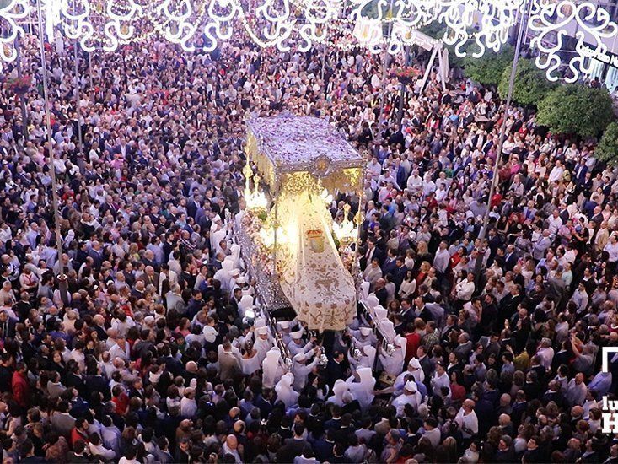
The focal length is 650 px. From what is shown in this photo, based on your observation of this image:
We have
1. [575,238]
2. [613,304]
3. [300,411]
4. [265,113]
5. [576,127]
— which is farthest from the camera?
[265,113]

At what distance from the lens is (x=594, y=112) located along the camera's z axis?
1399 centimetres

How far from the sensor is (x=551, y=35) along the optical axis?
73.1ft

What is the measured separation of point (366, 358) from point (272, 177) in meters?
3.18

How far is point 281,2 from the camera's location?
35.3 meters

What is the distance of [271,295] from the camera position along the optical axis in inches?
385

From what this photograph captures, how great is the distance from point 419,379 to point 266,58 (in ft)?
58.8

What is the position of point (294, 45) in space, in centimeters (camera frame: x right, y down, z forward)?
(-56, -726, 2529)

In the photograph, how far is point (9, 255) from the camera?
31.9 feet

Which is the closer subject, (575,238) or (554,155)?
(575,238)

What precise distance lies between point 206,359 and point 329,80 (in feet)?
52.0

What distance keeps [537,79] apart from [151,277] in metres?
11.3

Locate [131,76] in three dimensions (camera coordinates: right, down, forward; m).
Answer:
(-5.45, -4.79, 20.15)

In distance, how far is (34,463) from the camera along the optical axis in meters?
6.19

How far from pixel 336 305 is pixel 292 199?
7.54ft

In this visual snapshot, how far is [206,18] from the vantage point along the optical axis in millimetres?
30922

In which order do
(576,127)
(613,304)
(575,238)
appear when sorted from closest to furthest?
(613,304) → (575,238) → (576,127)

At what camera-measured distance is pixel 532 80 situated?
16.3 m

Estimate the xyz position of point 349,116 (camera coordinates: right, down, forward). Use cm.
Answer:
(113, -322, 1795)

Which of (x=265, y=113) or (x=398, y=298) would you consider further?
(x=265, y=113)

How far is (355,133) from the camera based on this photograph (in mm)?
17372

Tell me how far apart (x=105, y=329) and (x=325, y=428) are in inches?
129

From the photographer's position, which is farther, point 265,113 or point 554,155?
point 265,113
